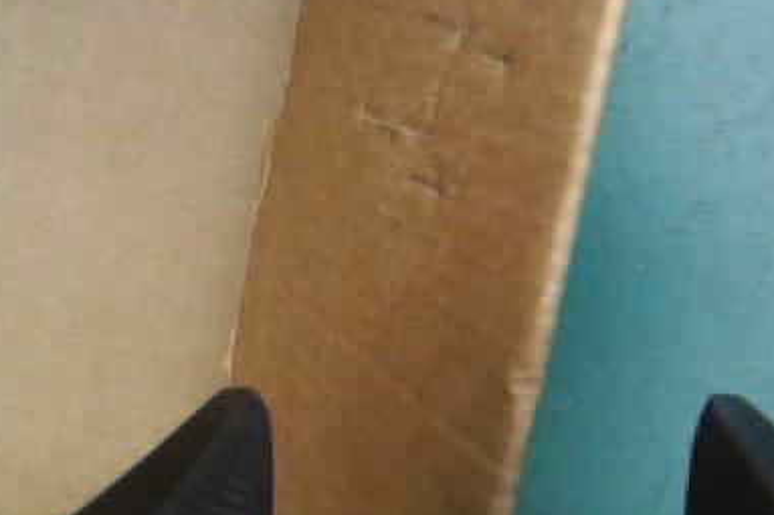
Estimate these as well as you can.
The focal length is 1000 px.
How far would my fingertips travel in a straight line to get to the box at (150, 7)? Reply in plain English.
Distance from the claw tips to the box at (150, 7) is estimated at 6.4 in.
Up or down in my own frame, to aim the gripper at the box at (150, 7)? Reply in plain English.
To aim directly at the box at (150, 7), the end effector must shift, in its own frame, up.
